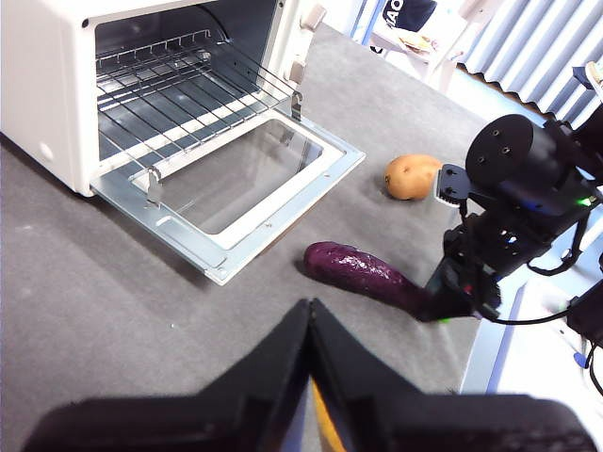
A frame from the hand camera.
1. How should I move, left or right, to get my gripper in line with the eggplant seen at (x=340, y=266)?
Looks like right.
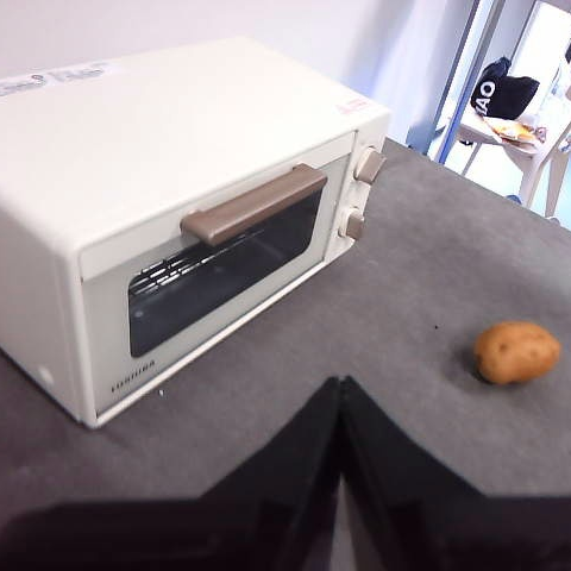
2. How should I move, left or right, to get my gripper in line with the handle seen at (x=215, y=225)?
Looks like left.
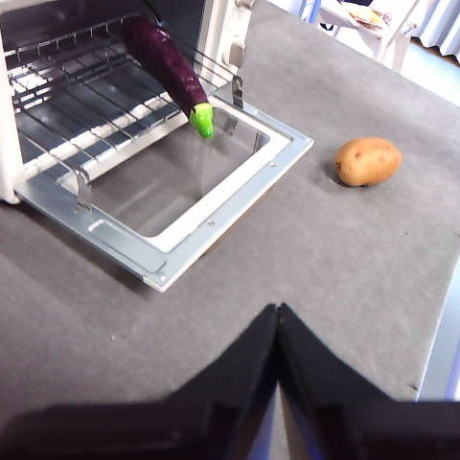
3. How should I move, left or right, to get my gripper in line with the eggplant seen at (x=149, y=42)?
Looks like left.
